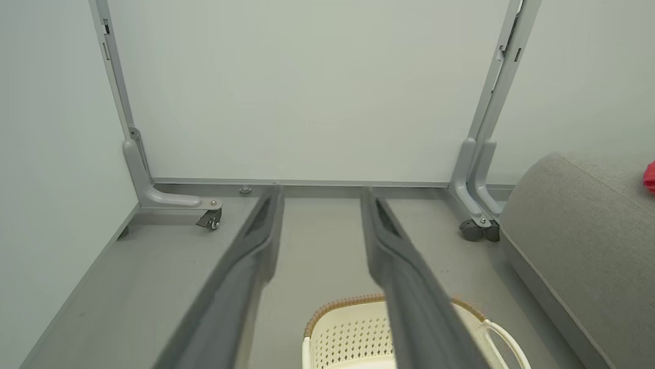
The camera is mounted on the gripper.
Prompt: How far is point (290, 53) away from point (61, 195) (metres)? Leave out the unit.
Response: 0.557

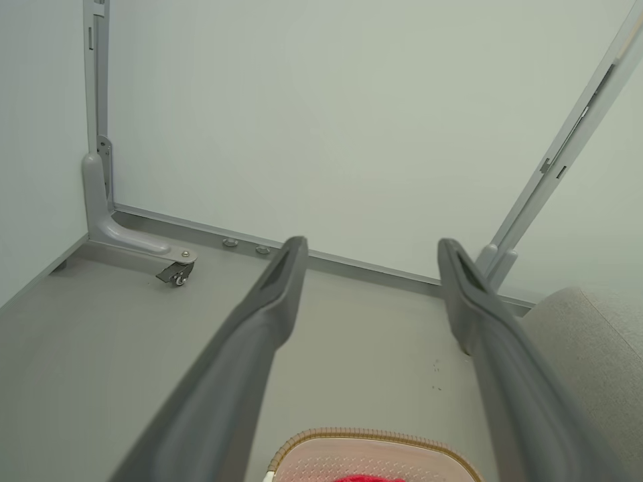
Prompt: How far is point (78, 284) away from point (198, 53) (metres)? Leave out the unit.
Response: 0.514

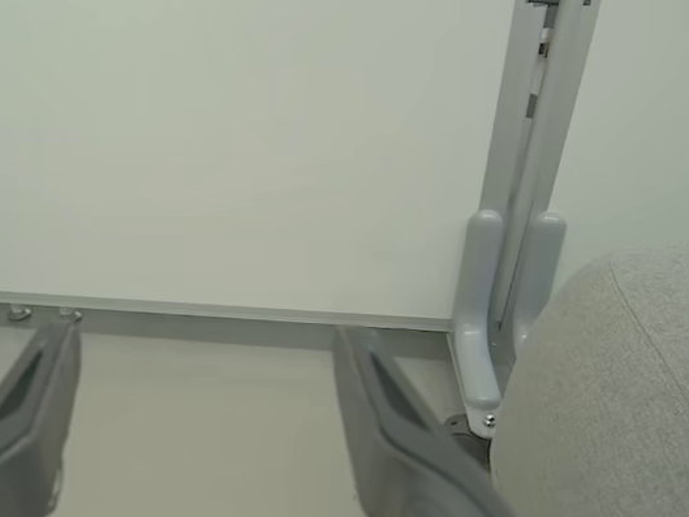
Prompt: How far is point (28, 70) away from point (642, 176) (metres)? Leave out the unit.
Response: 0.718

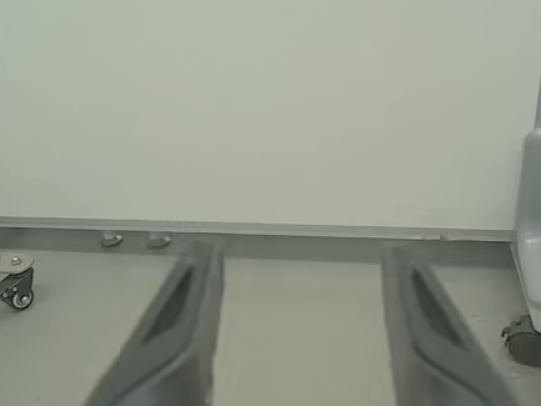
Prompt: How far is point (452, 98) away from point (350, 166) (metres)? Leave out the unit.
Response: 0.167

